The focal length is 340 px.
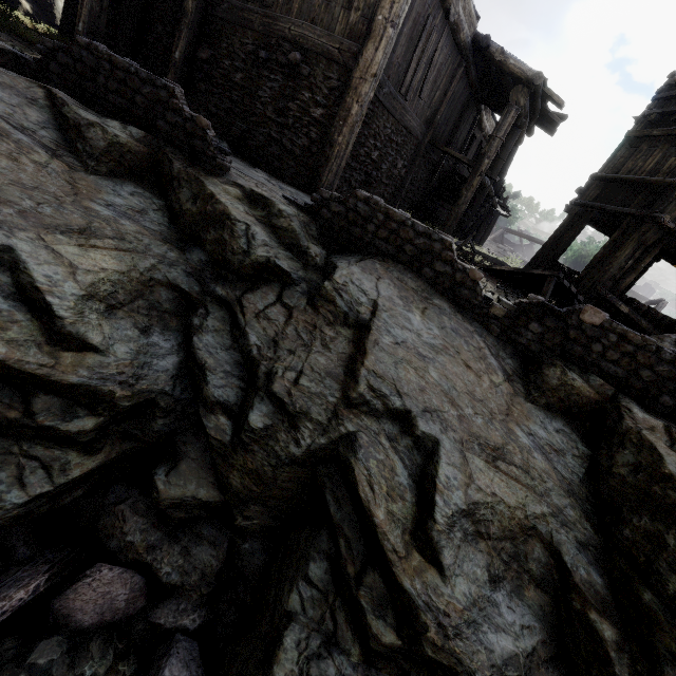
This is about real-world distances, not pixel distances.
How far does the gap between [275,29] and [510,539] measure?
1030 cm

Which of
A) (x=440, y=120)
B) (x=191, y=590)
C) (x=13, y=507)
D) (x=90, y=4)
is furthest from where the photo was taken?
(x=440, y=120)

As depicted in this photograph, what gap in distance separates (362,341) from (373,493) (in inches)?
73.6

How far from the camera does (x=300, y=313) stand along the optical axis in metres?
4.98

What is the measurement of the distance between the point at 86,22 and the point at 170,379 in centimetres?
770

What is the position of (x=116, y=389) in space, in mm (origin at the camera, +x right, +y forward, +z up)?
(-2583, 3945, -598)

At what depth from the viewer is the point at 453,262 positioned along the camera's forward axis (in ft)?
16.9

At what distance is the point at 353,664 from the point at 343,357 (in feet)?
10.8

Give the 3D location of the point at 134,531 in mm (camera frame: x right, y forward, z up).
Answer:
(-2653, 4410, -2529)

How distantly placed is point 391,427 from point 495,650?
7.72 ft

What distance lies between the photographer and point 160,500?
14.4ft

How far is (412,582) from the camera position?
133 inches

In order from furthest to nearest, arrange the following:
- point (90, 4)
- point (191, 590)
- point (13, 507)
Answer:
1. point (90, 4)
2. point (191, 590)
3. point (13, 507)

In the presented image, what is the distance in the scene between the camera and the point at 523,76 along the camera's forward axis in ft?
31.9

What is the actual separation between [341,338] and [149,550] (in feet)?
12.2

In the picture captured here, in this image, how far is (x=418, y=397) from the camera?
163 inches

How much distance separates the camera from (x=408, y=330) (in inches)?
185

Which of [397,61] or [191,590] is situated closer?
[191,590]

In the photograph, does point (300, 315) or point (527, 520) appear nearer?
point (527, 520)

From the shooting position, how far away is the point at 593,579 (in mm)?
3762

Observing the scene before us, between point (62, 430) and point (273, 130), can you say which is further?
point (273, 130)

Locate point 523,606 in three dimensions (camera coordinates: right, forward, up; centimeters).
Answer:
(203, 371, -295)

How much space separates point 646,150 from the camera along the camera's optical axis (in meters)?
9.68
